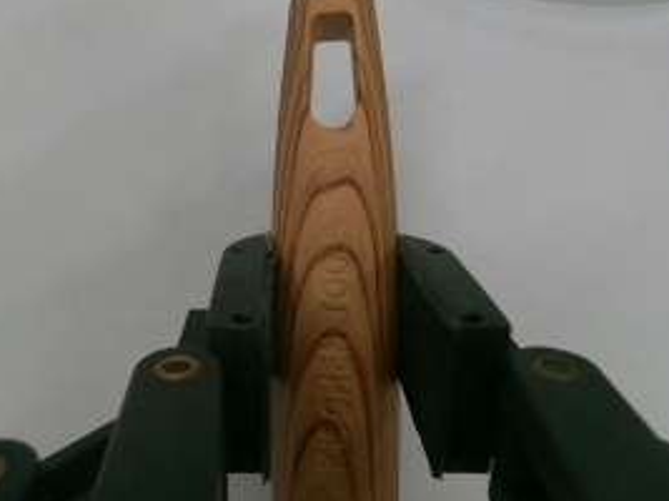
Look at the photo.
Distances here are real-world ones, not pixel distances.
the spot at (x=477, y=201) → the spot at (x=620, y=499) length: 9.7 cm
the spot at (x=477, y=174) distance from the spot at (x=502, y=106): 2.1 cm
farther target (the spot at (x=620, y=499), the spot at (x=665, y=211)): the spot at (x=665, y=211)
the spot at (x=319, y=459) distance from the spot at (x=146, y=46): 11.6 cm
the spot at (x=319, y=459)/the spot at (x=146, y=46) closer to camera: the spot at (x=319, y=459)
lens-to-spot at (x=477, y=201) distance: 14.3 cm
range to the spot at (x=477, y=174): 14.5 cm
distance camera to the spot at (x=502, y=106): 15.0 cm
